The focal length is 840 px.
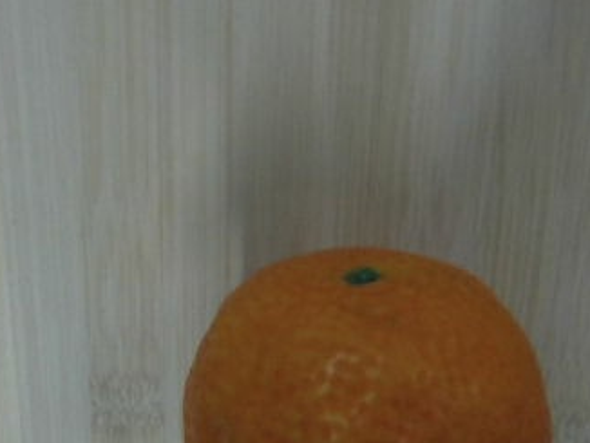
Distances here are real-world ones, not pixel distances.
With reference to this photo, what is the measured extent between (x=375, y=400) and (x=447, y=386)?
0.012m

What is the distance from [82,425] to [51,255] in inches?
1.69

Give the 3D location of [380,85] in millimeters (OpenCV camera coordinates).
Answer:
(17, -27, 163)

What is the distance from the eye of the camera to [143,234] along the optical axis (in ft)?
0.582

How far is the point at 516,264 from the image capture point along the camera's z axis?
0.574 ft

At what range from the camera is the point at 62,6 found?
162mm

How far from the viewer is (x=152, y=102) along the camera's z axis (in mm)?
167

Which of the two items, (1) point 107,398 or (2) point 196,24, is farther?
(1) point 107,398

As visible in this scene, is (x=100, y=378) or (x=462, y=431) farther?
(x=100, y=378)

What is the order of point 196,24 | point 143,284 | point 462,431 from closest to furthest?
point 462,431
point 196,24
point 143,284

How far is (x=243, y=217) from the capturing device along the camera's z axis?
0.573ft

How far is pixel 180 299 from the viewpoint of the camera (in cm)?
18.2

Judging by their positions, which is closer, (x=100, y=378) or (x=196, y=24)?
(x=196, y=24)

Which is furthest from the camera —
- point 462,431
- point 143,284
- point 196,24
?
point 143,284

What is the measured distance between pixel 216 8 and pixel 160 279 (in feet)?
0.194

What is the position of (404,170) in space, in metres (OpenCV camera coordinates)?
(0.022, -0.010, 0.169)

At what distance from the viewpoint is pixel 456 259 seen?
175 mm

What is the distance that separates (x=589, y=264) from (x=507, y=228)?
0.063ft

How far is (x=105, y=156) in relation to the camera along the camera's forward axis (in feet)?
0.564

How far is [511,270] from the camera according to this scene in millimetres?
176

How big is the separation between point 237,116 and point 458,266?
5.3cm

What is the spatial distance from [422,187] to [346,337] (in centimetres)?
4.6

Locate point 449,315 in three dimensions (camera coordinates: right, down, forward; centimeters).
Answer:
(2.6, 1.6, 14.2)
